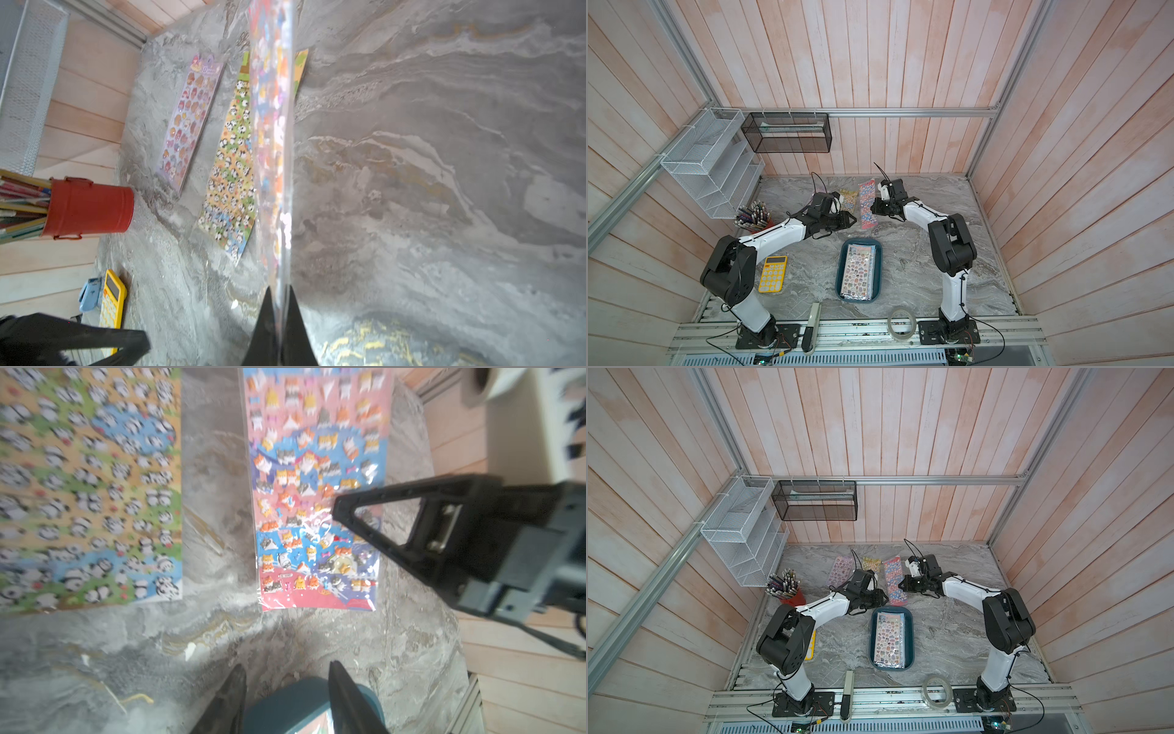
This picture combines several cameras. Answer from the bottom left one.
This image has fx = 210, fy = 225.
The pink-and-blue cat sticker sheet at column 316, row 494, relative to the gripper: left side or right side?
I'd say right.

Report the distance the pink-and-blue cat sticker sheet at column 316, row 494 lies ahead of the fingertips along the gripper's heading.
Roughly 8.5 cm ahead of the tips.

